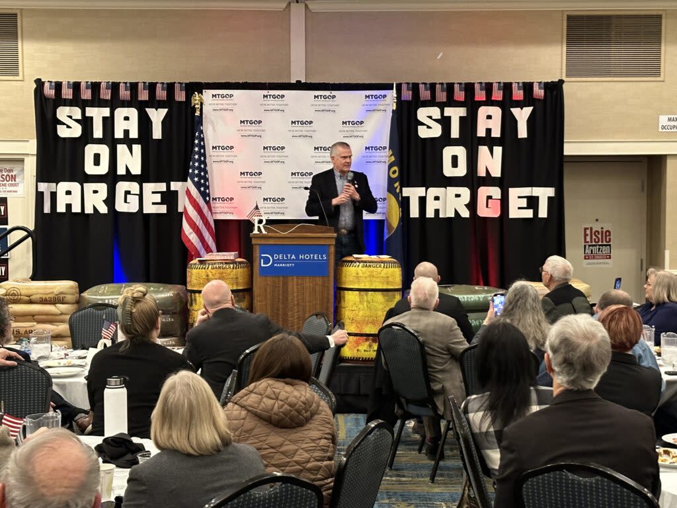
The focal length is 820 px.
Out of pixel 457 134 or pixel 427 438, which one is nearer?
pixel 427 438

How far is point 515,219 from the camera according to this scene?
8836 mm

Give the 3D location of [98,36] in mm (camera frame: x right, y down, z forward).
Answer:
(-2660, -2411, 9094)

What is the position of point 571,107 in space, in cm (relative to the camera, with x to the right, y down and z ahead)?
(261, -164, 922)

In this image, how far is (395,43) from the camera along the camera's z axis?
9.19 metres

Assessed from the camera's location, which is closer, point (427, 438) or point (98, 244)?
point (427, 438)

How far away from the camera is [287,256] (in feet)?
23.0

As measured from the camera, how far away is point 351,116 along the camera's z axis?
8.66 meters

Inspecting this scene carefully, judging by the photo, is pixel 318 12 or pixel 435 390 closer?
pixel 435 390

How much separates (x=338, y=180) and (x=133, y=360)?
4617 millimetres

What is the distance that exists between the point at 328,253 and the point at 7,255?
13.4 ft

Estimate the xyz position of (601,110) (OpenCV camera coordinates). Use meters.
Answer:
(2.96, -1.61, 9.22)

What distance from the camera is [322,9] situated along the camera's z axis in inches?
356

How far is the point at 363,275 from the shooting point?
714cm

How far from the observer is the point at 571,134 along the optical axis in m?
9.23

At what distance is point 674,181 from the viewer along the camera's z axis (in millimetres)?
9203

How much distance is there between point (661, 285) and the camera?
5.80 meters

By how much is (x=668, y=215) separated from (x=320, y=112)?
13.3ft

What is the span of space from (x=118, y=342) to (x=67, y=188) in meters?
5.21

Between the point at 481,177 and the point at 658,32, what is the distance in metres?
2.66

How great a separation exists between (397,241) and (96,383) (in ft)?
16.9
